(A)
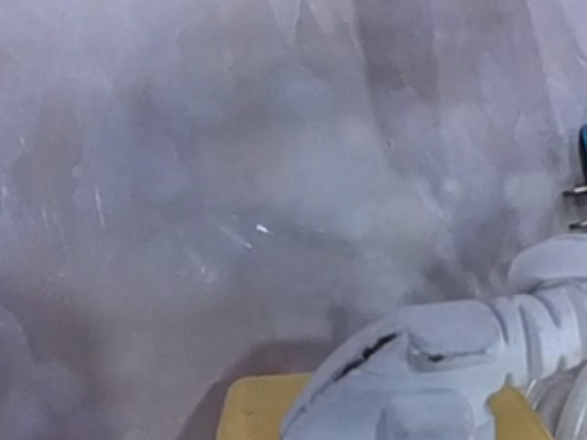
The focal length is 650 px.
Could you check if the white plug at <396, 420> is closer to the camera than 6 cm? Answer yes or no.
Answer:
No
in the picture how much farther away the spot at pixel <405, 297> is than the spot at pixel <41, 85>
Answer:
Approximately 4.4 cm
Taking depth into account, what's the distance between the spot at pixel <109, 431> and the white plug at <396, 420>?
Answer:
Approximately 7.1 cm
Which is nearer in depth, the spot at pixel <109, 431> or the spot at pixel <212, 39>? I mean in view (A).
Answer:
The spot at pixel <109, 431>
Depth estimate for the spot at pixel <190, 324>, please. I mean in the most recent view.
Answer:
Approximately 14.5 cm
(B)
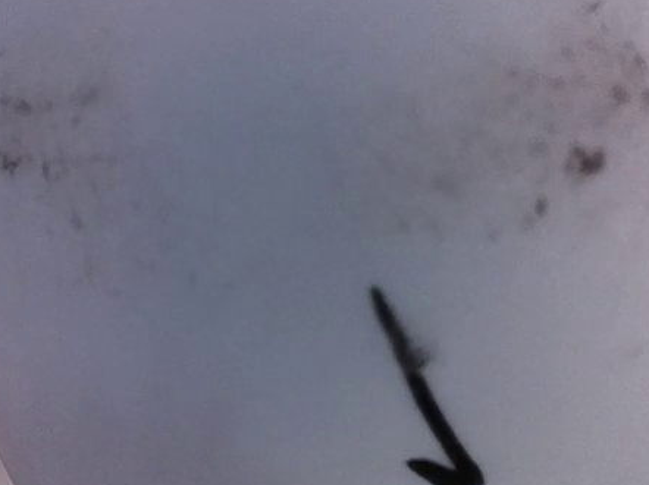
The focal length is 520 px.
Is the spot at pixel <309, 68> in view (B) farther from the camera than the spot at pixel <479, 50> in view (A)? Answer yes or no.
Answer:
No
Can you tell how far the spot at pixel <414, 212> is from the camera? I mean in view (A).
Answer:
Approximately 18.4 cm
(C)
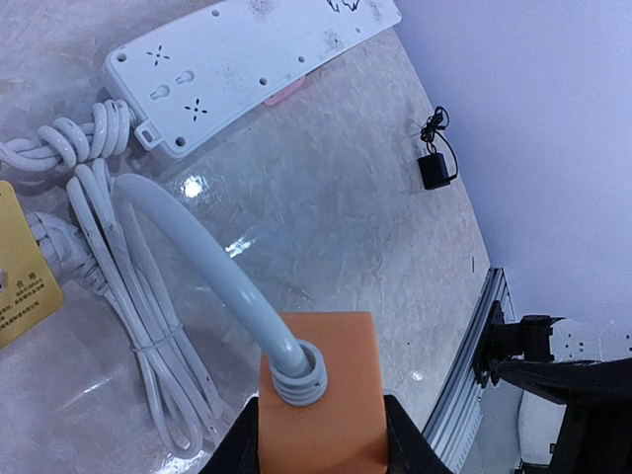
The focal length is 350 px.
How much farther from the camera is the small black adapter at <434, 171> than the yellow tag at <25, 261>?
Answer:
Approximately 39.5 cm
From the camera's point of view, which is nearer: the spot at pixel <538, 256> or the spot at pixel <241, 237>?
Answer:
The spot at pixel <241, 237>
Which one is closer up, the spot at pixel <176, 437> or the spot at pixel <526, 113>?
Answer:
The spot at pixel <176, 437>
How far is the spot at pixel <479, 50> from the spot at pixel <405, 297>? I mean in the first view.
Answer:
Approximately 9.0 cm
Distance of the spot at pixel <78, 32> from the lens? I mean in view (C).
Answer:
Approximately 17.8 cm
